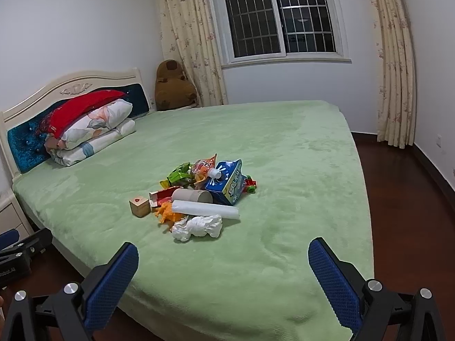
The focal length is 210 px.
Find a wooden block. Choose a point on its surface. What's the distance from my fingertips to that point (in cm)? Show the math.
Where the fingertips would meet: pixel (225, 243), depth ≈ 12.9 cm
Wooden block: pixel (139, 206), depth ≈ 44.5 cm
Ahead = object depth − fingertip depth = 44.5 − 12.9 = 31.6 cm
Right of the fingertips ≈ -18.9 cm
Down from the fingertips ≈ 1.0 cm
Total distance = √(ahead² + right² + down²) = √(31.6² + (-18.9)² + 1.0²) = 36.8 cm
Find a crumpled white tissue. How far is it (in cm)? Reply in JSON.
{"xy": [199, 227], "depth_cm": 35.0}
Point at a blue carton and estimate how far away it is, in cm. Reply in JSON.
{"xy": [227, 182], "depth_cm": 41.5}
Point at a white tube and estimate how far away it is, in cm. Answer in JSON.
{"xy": [206, 209], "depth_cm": 37.1}
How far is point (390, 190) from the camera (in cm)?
118.3
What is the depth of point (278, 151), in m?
0.672
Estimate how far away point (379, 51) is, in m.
1.373
